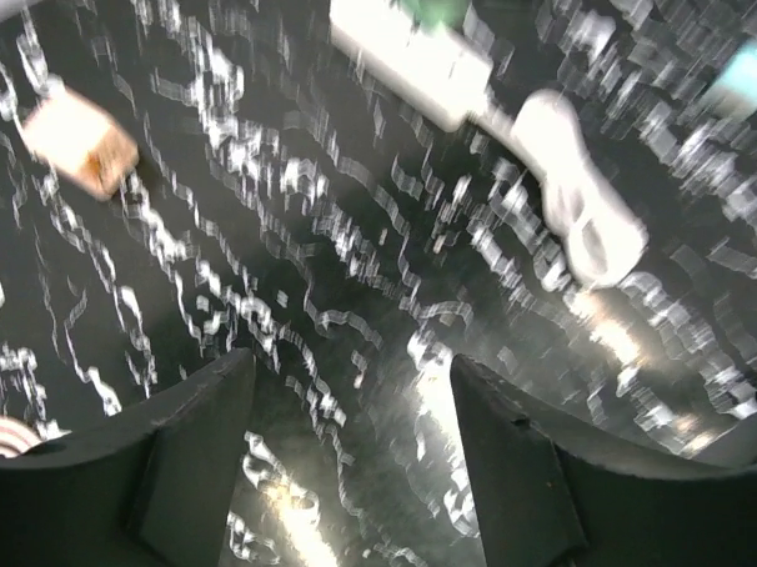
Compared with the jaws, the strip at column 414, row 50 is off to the right.
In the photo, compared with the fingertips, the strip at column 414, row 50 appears higher.
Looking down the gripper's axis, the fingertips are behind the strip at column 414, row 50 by 36.6 centimeters.
